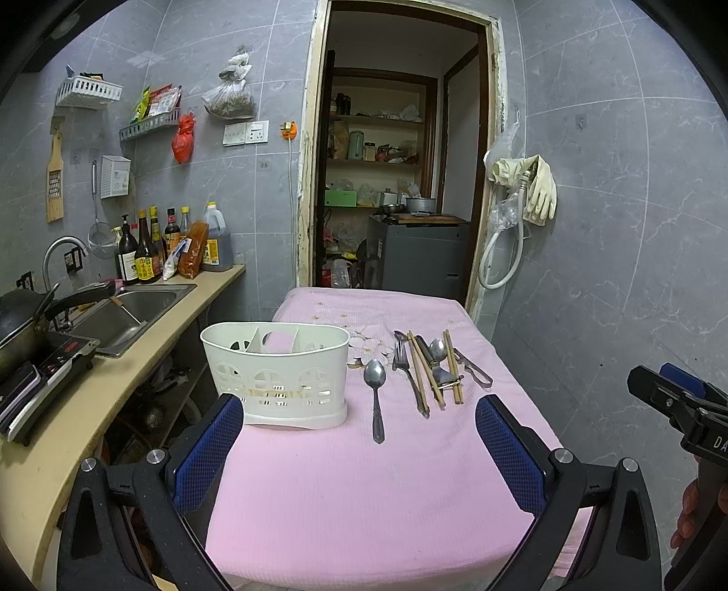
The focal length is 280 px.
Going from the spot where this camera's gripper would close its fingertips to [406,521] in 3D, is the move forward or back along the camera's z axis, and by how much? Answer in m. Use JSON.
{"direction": "forward", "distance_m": 0.107}

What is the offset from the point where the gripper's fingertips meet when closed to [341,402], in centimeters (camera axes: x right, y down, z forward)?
(-2.4, 7.7, 22.6)

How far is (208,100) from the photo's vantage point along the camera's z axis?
2.042 ft

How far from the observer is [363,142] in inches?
75.30

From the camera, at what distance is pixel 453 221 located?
4.414ft

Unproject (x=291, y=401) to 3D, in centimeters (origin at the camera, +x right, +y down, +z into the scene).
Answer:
(-8.3, 10.4, 32.6)

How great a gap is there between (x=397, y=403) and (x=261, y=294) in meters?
0.806

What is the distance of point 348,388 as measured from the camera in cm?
43.8

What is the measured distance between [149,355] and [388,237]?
1.150m

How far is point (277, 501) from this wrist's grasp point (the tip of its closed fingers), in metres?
0.223

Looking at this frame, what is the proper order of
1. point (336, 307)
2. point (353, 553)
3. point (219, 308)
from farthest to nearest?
point (219, 308) > point (336, 307) > point (353, 553)

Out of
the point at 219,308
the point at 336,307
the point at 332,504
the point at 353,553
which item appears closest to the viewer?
the point at 353,553

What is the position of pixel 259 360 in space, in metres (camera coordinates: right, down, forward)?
(-0.111, 0.048, 0.297)

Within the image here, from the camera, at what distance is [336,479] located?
285 mm

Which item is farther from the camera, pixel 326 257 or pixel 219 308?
pixel 326 257

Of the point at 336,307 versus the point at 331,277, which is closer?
the point at 336,307

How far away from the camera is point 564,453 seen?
0.202 feet

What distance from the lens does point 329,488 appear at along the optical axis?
0.896ft

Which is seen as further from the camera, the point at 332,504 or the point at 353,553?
the point at 332,504

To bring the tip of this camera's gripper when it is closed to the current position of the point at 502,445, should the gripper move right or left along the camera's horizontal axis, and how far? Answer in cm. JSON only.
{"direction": "right", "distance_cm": 5.0}

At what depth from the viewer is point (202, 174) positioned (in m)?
0.822

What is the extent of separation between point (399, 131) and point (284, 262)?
1.725 meters

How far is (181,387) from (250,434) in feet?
2.401

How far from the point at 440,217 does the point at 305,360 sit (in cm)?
132.5

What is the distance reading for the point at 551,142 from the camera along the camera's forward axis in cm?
65.5

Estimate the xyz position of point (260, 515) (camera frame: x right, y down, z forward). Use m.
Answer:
(-0.105, 0.210, 0.228)

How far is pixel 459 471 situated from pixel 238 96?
1.112 metres
